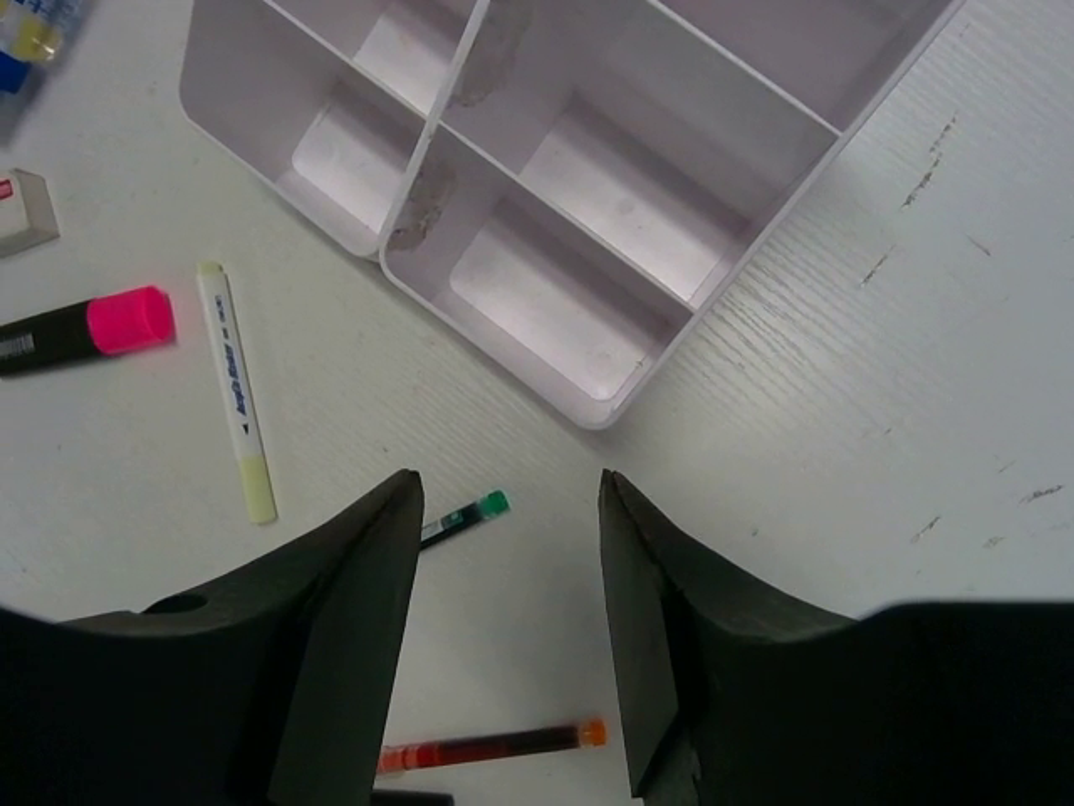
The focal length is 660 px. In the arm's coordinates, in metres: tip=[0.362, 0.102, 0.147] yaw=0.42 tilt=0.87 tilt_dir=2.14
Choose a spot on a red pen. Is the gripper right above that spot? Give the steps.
Red pen: at (591, 734)
Where the gripper would land: (578, 442)
Error right in the image ~ 0.008 m
Error up in the image ~ -0.127 m
Image right, in the arm's axes = (cos(yaw), sin(yaw)) = (cos(0.42), sin(0.42)) = (0.913, 0.408)
Image up, in the arm's axes = (-sin(yaw), cos(yaw)) = (-0.408, 0.913)
Move = error right * image right + error up * image up = 0.008 * (0.913, 0.408) + (-0.127) * (-0.408, 0.913) = (0.059, -0.113) m
Goal = tip + move = (0.362, 0.102) + (0.059, -0.113) = (0.421, -0.011) m
Length of the move = sqrt(0.059**2 + (-0.113)**2) = 0.127 m
Lined up (within 0.02 m)? 0.127 >= 0.02, so no
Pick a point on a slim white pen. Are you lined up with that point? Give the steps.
Slim white pen: at (229, 360)
Where the gripper would land: (578, 442)
Error right in the image ~ -0.160 m
Error up in the image ~ 0.036 m
Image right, in the arm's axes = (cos(yaw), sin(yaw)) = (cos(0.42), sin(0.42)) = (0.913, 0.408)
Image up, in the arm's axes = (-sin(yaw), cos(yaw)) = (-0.408, 0.913)
Move = error right * image right + error up * image up = -0.160 * (0.913, 0.408) + 0.036 * (-0.408, 0.913) = (-0.161, -0.032) m
Goal = tip + move = (0.362, 0.102) + (-0.161, -0.032) = (0.201, 0.070) m
Length of the move = sqrt((-0.161)**2 + (-0.032)**2) = 0.164 m
Lined up (within 0.02 m)? 0.164 >= 0.02, so no
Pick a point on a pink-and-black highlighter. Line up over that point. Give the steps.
Pink-and-black highlighter: at (131, 319)
Where the gripper would land: (578, 442)
Error right in the image ~ -0.203 m
Error up in the image ~ 0.053 m
Image right, in the arm's axes = (cos(yaw), sin(yaw)) = (cos(0.42), sin(0.42)) = (0.913, 0.408)
Image up, in the arm's axes = (-sin(yaw), cos(yaw)) = (-0.408, 0.913)
Move = error right * image right + error up * image up = -0.203 * (0.913, 0.408) + 0.053 * (-0.408, 0.913) = (-0.207, -0.034) m
Goal = tip + move = (0.362, 0.102) + (-0.207, -0.034) = (0.155, 0.068) m
Length of the move = sqrt((-0.207)**2 + (-0.034)**2) = 0.210 m
Lined up before moving (within 0.02 m)? 0.210 >= 0.02, so no
